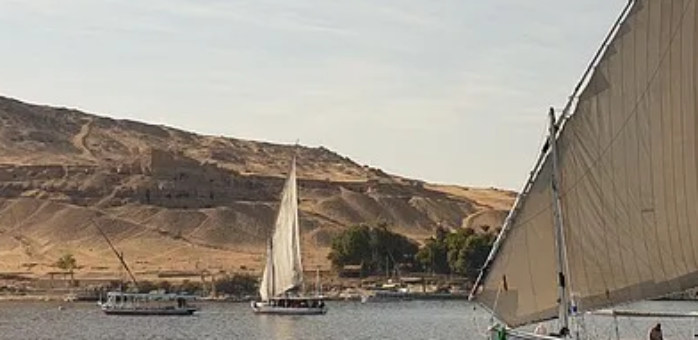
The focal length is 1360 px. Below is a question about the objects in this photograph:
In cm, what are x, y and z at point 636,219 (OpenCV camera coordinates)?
(1186, 207, 5529)

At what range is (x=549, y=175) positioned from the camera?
56.2 m

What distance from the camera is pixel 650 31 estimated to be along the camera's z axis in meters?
52.2

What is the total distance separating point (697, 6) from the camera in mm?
52103

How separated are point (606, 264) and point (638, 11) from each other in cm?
1102

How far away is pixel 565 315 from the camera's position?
190 feet

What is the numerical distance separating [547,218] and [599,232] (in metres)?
2.27

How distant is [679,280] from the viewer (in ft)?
184

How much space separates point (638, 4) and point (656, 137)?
18.3 feet

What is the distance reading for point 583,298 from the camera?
5726 centimetres

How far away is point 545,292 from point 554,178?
539 centimetres

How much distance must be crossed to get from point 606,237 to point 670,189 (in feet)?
11.4

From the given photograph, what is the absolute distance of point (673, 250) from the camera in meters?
55.7

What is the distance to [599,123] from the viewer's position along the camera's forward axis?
179ft

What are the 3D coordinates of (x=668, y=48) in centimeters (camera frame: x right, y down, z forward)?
(1256, -477, 5242)

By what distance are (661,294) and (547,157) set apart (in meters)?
7.74

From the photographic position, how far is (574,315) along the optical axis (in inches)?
2346

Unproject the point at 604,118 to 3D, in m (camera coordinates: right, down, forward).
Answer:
(10.33, -2.09, 54.29)
